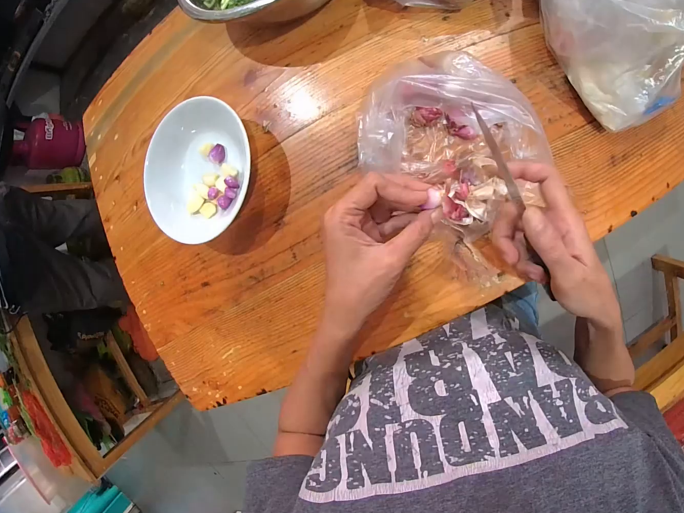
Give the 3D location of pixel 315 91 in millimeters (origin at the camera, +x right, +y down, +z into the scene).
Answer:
(-34, -177, 308)

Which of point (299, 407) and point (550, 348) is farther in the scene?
point (299, 407)

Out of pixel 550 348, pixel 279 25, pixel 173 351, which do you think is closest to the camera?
pixel 550 348

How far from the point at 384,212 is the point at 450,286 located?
12.1 cm

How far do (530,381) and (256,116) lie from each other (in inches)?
14.83

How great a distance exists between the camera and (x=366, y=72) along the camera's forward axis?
29.3 cm

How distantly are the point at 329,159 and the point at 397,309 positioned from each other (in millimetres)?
175

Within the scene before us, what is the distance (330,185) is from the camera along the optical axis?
0.32 meters

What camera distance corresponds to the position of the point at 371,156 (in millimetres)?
261

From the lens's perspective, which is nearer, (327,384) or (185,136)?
(327,384)

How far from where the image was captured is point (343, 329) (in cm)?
24.4

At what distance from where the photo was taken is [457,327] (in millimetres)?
297

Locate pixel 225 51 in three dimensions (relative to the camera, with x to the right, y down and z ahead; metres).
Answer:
(-0.161, -0.255, 0.322)

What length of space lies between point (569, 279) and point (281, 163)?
297 mm

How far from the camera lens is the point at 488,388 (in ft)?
0.67

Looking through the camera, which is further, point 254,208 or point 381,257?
point 254,208

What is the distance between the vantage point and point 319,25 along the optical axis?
29.0 centimetres

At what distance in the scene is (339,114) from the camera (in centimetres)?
30.9

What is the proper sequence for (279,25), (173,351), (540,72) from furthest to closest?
(173,351) → (279,25) → (540,72)

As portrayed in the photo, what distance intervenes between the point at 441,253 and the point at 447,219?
4.8 cm

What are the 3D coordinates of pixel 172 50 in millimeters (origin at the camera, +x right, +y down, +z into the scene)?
(-270, -295, 347)

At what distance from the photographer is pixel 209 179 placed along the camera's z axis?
33.2 cm

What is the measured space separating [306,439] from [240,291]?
0.618ft
